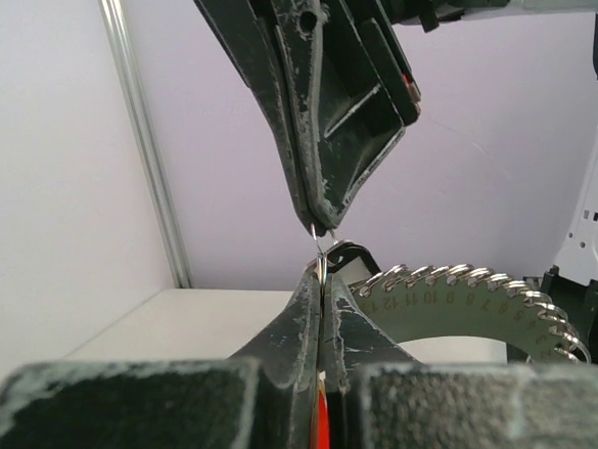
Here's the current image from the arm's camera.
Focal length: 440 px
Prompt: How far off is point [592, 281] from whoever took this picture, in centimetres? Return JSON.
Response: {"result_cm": 38.9}

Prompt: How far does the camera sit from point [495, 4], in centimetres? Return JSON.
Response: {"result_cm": 28.1}

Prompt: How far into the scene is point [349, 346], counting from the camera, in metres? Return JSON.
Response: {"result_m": 0.084}

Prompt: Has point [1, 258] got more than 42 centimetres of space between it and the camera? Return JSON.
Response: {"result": true}

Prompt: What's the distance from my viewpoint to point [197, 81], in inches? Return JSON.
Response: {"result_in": 34.6}

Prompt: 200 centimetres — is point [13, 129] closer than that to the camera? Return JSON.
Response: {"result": true}

